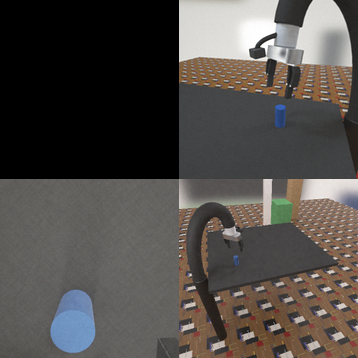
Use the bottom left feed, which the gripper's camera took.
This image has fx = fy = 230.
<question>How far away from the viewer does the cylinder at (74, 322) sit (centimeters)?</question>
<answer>17.3 centimeters</answer>
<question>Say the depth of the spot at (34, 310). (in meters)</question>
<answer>0.242 meters</answer>
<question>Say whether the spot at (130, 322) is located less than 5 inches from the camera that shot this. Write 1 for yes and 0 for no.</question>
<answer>0</answer>
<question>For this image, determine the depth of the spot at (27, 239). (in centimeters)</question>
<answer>23.2 centimeters</answer>
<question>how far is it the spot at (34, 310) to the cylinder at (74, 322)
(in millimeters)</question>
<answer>84 millimeters</answer>
